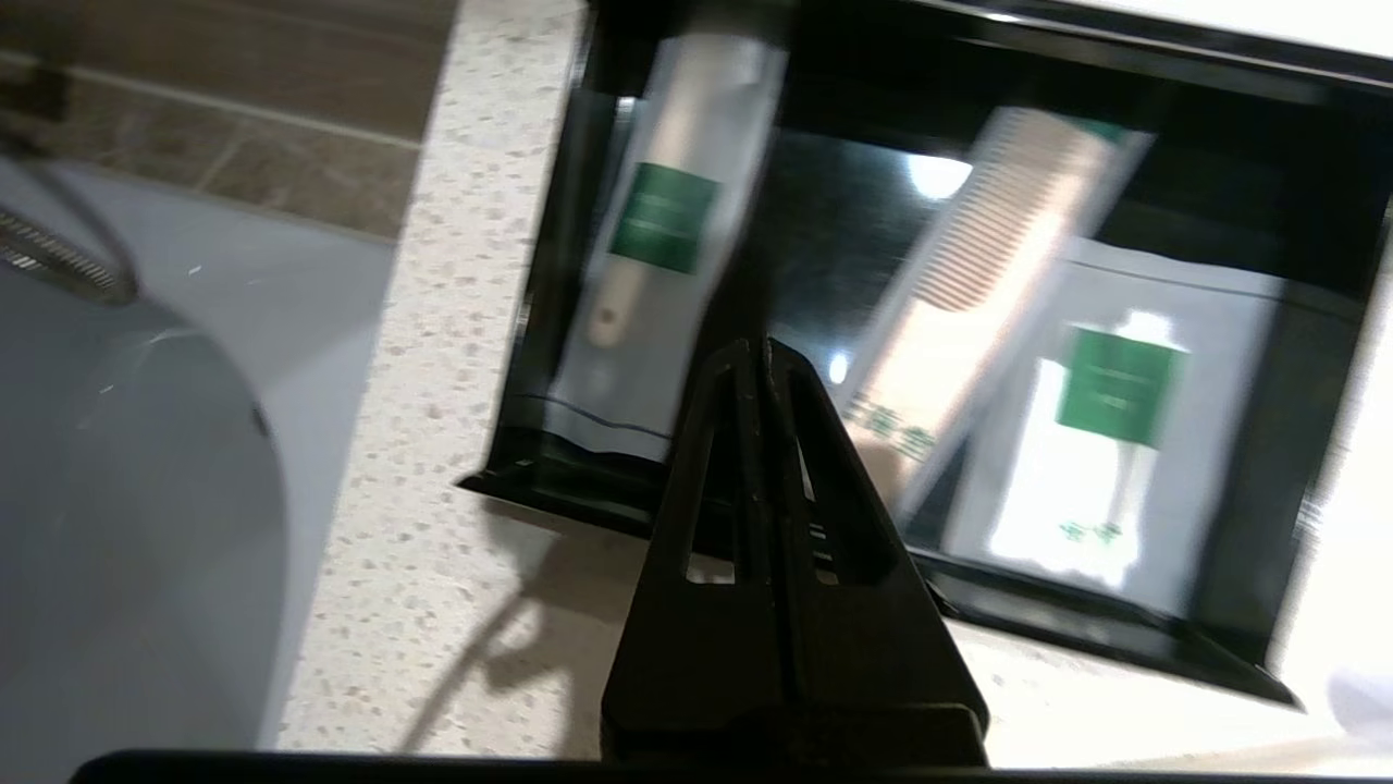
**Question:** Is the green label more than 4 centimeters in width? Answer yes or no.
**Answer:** No.

